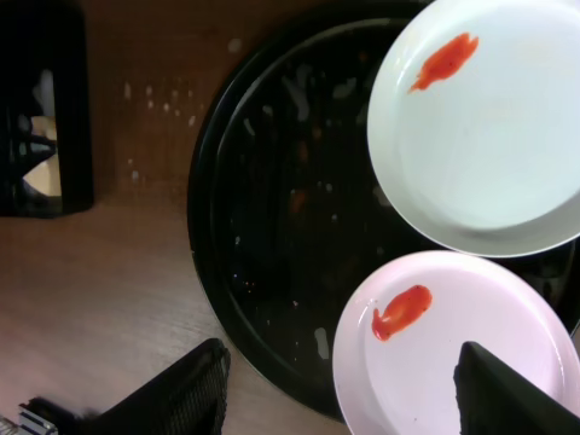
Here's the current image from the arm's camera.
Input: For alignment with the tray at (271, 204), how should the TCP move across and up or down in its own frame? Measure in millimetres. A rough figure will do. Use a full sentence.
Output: The gripper should go 68 millimeters to the left and 77 millimeters down.
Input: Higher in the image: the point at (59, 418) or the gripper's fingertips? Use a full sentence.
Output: In the image, the gripper's fingertips appear higher than the point at (59, 418).
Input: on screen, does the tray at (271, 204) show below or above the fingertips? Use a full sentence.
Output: The tray at (271, 204) appears above the fingertips in the frame.
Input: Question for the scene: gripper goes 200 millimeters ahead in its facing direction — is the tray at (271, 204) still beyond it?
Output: Yes.
